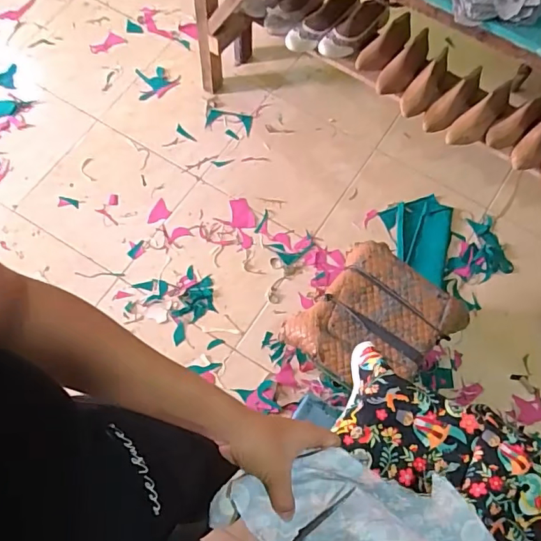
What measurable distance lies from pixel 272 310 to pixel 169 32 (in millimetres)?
1159

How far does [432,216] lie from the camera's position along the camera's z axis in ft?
5.068

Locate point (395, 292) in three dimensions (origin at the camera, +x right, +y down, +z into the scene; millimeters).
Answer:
(294, 58, 1127)

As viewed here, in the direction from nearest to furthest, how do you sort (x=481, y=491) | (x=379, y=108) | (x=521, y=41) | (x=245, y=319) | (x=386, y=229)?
1. (x=481, y=491)
2. (x=521, y=41)
3. (x=245, y=319)
4. (x=386, y=229)
5. (x=379, y=108)

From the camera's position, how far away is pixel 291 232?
1.523 metres

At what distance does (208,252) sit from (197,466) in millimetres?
1068

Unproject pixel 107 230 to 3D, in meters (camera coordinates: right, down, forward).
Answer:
(-0.499, -0.109, 1.552)

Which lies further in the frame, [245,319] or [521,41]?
[245,319]

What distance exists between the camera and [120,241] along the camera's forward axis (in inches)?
60.25

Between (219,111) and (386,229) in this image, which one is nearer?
(386,229)

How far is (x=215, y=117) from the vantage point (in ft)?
5.608

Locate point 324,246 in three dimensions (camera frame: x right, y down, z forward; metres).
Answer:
(0.167, -0.062, 1.502)

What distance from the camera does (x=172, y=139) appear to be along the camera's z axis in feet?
5.557

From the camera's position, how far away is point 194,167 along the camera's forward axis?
5.375 ft

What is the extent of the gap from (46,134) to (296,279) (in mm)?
963

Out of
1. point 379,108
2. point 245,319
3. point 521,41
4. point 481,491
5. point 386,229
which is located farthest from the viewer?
point 379,108

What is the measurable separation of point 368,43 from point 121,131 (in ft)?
2.740

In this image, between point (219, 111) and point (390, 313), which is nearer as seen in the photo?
point (390, 313)

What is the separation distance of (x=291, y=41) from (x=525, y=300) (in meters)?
1.007

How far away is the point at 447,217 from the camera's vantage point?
155.5 centimetres

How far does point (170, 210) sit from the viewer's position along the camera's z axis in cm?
156.7

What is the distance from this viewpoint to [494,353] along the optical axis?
1.350 meters

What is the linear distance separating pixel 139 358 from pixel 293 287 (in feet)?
3.461
